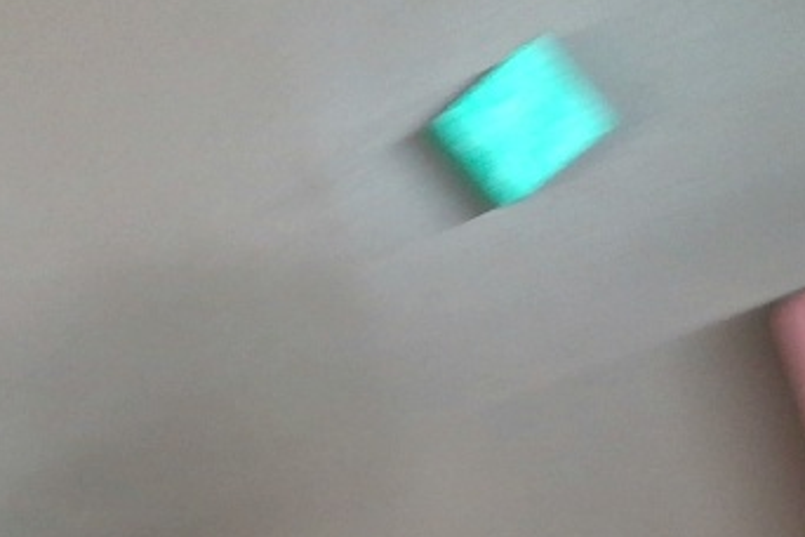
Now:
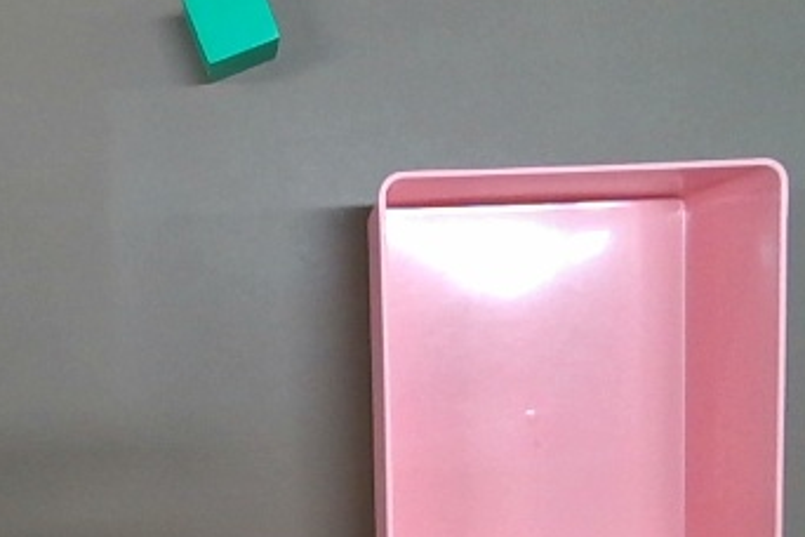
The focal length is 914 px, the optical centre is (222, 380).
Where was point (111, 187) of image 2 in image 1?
[402, 399]
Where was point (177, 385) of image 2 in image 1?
out of view
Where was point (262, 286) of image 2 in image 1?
[654, 462]
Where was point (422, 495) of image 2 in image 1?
out of view
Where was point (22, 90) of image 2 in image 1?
[239, 312]
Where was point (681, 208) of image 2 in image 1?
out of view
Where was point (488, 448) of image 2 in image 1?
out of view
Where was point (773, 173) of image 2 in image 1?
out of view
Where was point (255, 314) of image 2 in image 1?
[655, 503]
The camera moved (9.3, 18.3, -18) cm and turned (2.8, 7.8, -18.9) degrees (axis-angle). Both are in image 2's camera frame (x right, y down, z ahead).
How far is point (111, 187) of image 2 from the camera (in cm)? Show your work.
In image 1: (402, 399)
Lens distortion: small
With the camera's turn undone = (402, 399) rotated by (-2.8, -7.8, 18.9) degrees = (255, 479)
Shift in y = 479 − 187 = 292 px
Pixels from centre = 479 − 380 = 99 px
Depth = (focal length × move down − pixels from centre × move ahead) / shift = (914 × 18.3 − 99 × (-18)) / 292 = (16726.2 − (-1782)) / 292 = 18508.2 / 292 = 63.4 cm
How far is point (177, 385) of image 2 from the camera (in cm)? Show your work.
In image 1: out of view, so can't triangulate
Estimated depth ≈ 64.3 cm
